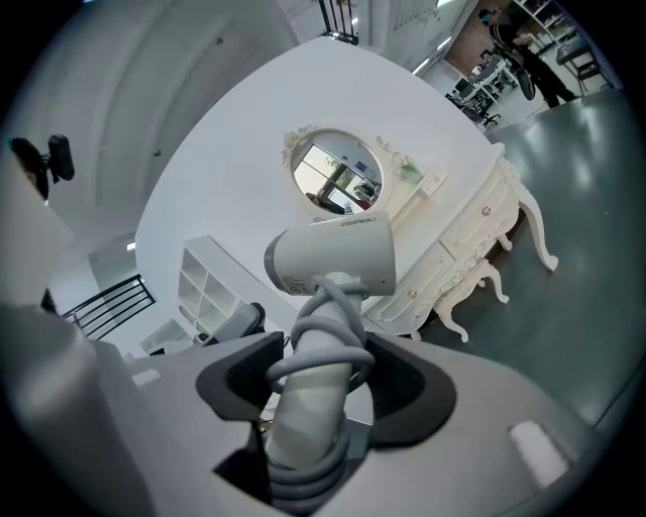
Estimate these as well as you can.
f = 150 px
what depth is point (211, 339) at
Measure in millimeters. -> The depth is 137 mm.
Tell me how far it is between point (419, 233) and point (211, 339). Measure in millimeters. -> roughly 721 mm
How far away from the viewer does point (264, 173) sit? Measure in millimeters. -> That's 871 mm.
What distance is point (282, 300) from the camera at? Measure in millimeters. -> It's about 1175 mm away.
